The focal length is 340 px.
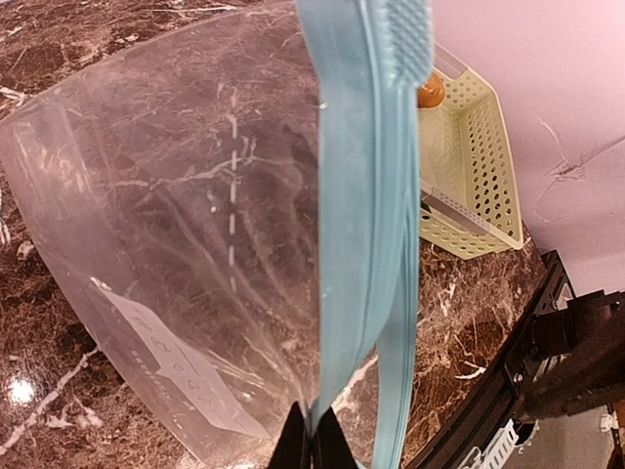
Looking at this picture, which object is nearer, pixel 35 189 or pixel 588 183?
pixel 35 189

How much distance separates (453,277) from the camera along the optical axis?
362 mm

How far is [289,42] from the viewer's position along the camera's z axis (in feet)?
1.272

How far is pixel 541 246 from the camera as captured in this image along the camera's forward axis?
0.540 m

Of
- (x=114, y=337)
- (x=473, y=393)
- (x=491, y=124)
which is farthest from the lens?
(x=491, y=124)

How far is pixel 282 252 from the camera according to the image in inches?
11.13

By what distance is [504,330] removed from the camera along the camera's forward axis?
0.372 m

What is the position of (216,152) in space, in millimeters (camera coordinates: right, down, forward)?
(-79, -75, 290)

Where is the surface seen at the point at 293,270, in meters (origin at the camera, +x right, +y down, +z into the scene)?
(-0.009, 0.029, 0.281)

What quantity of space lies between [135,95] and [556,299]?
0.661 metres

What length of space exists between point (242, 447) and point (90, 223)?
0.679 feet

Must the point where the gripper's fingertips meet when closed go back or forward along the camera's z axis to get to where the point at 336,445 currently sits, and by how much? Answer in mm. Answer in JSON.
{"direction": "back", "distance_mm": 26}

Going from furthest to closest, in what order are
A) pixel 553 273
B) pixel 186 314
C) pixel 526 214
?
1. pixel 526 214
2. pixel 553 273
3. pixel 186 314

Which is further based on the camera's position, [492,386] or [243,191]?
[492,386]

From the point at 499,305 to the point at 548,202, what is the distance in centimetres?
27.1

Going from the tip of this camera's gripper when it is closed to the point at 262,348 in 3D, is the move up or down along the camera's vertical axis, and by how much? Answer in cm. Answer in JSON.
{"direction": "down", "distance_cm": 3.3}

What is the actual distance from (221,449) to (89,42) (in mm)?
417

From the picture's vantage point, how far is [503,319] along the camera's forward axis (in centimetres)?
37.8

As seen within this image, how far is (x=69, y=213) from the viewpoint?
0.219 m

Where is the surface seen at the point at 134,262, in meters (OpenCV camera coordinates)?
(-0.128, 0.020, 0.231)

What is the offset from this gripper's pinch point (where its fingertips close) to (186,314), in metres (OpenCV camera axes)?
(-0.090, 0.004, 0.142)

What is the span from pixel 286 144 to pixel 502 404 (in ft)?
1.307

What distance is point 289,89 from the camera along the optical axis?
14.03 inches

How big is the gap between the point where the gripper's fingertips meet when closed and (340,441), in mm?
26

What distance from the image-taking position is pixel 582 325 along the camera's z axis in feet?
0.971

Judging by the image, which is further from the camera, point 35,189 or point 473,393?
point 473,393

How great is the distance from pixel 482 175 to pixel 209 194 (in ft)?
1.141
